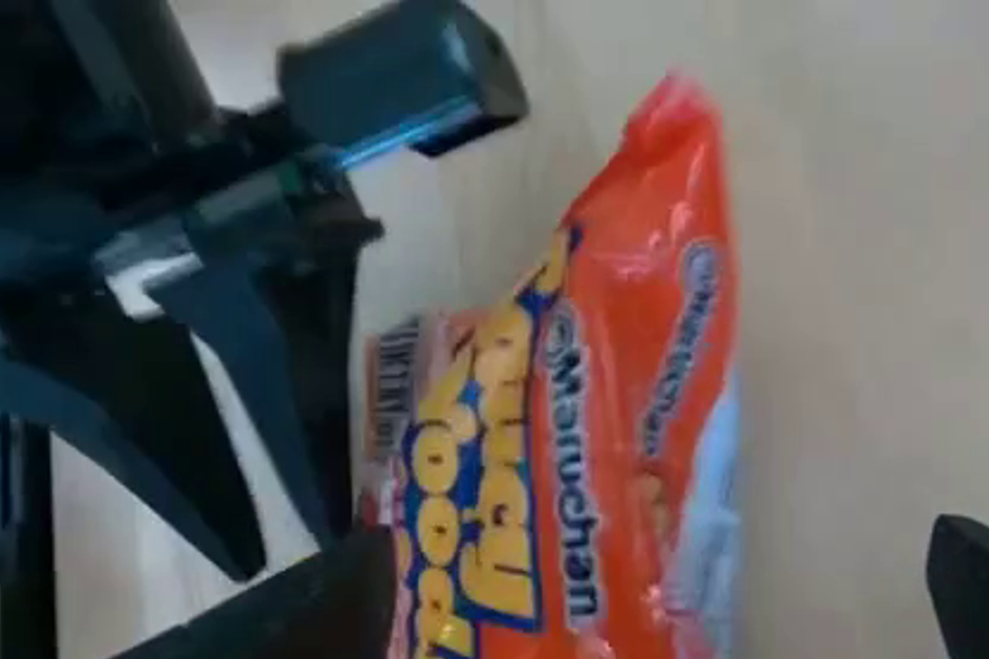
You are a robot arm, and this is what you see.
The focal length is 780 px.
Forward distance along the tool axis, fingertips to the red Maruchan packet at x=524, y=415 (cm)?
Roughly 1.9cm ahead of the tips.
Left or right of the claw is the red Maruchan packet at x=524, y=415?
Should be left.
